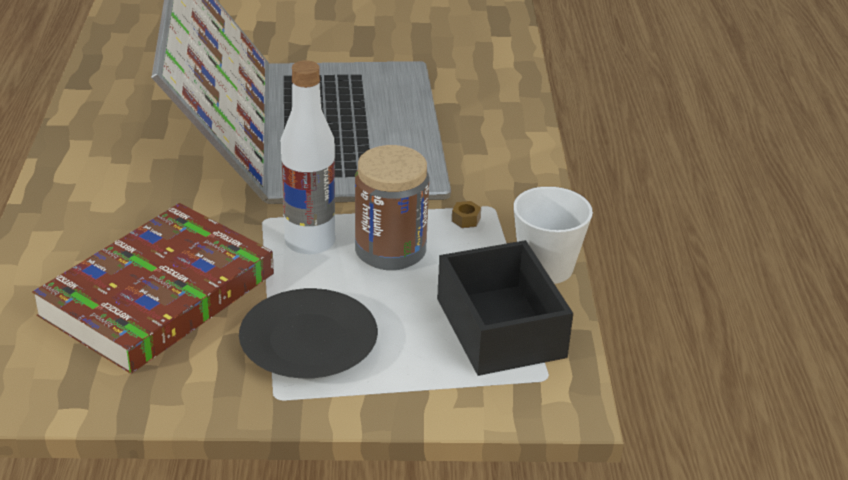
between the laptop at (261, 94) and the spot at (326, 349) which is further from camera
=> laptop at (261, 94)
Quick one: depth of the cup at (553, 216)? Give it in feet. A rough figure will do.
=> 5
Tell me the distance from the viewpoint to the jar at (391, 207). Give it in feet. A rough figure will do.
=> 5
